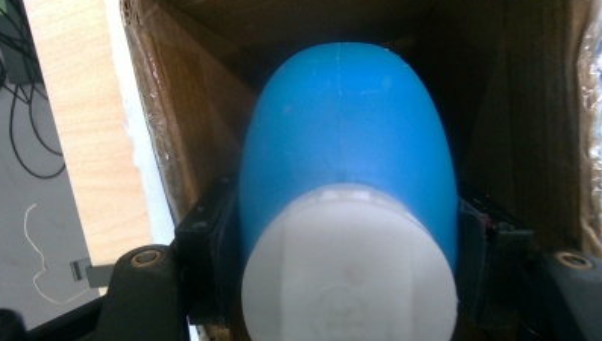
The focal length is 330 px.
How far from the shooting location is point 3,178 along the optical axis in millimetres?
1174

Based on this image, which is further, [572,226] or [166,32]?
[166,32]

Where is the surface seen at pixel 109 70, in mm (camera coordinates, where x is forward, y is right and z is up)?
(281, -162, 85)

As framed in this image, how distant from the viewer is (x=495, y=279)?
0.072 m

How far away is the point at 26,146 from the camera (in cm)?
113.7

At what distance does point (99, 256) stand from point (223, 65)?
29.5cm

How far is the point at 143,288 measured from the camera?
0.061 m

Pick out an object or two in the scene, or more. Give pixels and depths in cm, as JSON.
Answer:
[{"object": "white cap", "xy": [349, 267], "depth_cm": 5.7}]

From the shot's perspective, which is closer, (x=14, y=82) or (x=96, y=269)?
(x=96, y=269)

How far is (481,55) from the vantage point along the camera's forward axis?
87mm

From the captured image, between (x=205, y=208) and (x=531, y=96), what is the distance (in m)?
0.075

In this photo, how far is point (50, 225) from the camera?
3.864 ft

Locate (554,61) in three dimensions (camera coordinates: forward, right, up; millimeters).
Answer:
(72, 57, 24)

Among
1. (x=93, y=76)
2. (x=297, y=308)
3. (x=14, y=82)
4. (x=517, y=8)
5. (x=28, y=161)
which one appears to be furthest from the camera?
(x=28, y=161)

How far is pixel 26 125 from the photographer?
112.1 cm

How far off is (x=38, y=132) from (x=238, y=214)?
1.354 m

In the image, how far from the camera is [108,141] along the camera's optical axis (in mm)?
294

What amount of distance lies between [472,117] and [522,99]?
28 millimetres
